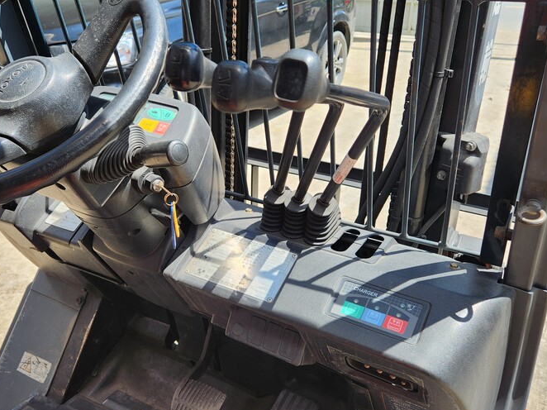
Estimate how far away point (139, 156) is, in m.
0.662
